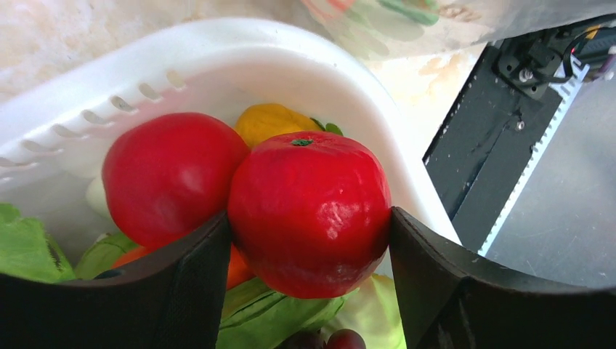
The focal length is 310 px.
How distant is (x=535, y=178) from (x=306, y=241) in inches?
14.19

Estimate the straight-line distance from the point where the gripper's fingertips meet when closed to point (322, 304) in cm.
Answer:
5.1

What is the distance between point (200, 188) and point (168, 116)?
0.04 m

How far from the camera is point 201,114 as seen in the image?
16.2 cm

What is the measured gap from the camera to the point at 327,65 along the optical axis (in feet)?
0.47

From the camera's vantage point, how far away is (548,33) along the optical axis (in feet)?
1.07

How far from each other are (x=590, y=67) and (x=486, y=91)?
0.14 metres

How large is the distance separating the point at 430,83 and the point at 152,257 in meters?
0.31

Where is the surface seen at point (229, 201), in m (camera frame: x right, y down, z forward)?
(-0.036, 0.012, 0.135)

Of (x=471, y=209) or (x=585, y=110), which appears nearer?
(x=471, y=209)

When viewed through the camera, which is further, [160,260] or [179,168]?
[179,168]

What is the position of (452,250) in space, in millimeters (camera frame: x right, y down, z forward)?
(41, 23, 93)

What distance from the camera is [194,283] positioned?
0.10m

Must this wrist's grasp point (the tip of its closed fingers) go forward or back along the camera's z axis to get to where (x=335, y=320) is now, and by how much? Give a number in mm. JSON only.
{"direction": "forward", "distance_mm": 31}

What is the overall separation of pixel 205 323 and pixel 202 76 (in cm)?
9.8

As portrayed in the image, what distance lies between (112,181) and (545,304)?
16.1 centimetres

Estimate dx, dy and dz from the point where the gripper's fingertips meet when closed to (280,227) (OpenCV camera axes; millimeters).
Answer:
(-12, 0, -31)

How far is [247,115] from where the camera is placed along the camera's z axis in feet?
0.67

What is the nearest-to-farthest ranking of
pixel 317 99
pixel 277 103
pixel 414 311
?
pixel 414 311, pixel 317 99, pixel 277 103

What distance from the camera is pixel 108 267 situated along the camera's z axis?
17.1 centimetres

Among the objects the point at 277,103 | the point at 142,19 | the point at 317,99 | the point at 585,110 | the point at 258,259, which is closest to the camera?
the point at 258,259

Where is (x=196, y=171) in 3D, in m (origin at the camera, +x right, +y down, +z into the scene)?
(-0.053, -0.001, 0.143)

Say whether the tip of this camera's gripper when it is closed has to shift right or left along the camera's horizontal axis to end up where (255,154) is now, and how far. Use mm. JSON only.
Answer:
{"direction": "left", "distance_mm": 25}

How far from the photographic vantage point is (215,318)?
11.4 centimetres

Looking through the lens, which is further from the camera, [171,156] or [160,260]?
[171,156]

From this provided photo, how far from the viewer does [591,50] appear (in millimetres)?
353

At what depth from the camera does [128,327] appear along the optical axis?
2.44 inches
